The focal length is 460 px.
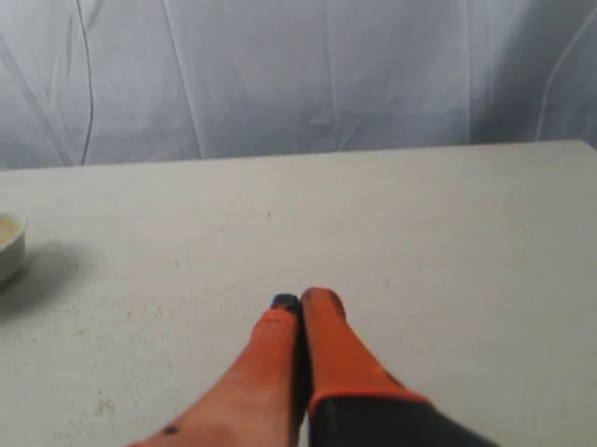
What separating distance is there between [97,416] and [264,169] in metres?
0.406

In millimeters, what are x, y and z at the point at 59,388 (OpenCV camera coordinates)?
(-180, 140, 351)

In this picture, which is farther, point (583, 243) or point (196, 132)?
point (196, 132)

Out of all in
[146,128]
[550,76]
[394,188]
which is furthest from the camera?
[146,128]

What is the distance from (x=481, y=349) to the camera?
1.153 ft

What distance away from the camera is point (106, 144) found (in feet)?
2.781

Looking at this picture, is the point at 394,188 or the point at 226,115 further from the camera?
the point at 226,115

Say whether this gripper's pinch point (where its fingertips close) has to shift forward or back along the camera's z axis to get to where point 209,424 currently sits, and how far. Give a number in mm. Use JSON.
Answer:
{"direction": "back", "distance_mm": 56}

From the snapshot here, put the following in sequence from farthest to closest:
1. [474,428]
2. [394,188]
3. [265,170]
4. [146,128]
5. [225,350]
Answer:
[146,128], [265,170], [394,188], [225,350], [474,428]

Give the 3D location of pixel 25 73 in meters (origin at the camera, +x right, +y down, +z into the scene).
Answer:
(-0.461, -0.224, 0.789)

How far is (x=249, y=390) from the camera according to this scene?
74 millimetres

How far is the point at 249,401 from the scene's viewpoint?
7.1 centimetres

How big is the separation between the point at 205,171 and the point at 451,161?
35.0 cm

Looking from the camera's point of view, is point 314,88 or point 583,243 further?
point 314,88

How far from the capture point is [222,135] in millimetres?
817

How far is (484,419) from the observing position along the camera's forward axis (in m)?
0.302

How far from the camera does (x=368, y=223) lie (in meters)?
0.518

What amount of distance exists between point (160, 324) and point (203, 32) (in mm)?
499

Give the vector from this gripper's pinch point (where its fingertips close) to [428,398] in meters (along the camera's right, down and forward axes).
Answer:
(0.089, 0.100, 0.200)

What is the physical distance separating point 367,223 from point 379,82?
32.8cm

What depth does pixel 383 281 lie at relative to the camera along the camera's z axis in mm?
429

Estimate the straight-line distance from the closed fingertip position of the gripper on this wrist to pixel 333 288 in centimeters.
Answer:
31.2

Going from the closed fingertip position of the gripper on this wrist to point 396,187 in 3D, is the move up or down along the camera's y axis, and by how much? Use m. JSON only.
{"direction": "up", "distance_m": 0.055}

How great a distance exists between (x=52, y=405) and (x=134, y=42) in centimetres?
58.1

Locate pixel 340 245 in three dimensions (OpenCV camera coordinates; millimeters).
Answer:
(46, 44, 486)

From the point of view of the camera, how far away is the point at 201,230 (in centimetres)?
53.5

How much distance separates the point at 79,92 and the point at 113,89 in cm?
6.2
